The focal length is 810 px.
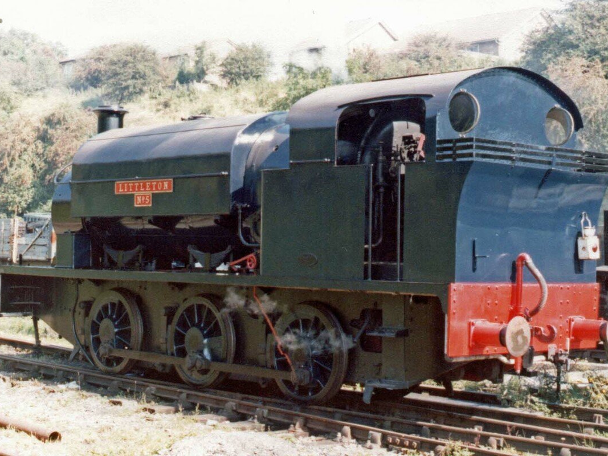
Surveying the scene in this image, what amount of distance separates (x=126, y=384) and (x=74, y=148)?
97.9 feet

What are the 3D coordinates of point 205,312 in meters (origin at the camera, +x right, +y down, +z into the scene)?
(-1.11, 0.95, 9.16)

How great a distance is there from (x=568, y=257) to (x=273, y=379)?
3380 millimetres

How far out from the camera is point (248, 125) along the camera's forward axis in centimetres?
871

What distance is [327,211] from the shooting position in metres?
7.32

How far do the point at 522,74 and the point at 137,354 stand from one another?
542 cm

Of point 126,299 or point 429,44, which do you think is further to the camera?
point 429,44

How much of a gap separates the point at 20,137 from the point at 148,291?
105 ft

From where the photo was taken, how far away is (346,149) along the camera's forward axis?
7459 mm

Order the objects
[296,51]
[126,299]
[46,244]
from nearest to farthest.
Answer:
[126,299]
[46,244]
[296,51]

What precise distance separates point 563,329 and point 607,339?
395 mm

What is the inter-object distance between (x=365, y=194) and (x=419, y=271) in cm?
84

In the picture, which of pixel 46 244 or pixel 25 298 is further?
pixel 46 244

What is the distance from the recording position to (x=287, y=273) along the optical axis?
7688 mm

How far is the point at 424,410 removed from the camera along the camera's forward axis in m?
7.61

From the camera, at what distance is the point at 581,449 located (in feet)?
20.3

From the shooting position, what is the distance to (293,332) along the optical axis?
8086mm

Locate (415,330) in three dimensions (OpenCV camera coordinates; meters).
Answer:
(0.99, 0.91, 7.20)

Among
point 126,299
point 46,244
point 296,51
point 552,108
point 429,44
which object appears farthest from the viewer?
point 429,44

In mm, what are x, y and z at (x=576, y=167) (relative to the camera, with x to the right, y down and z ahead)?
(2491, -555, 7408)

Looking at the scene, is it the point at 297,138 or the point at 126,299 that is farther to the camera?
the point at 126,299

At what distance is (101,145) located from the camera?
411 inches

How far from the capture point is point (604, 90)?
73.3 feet
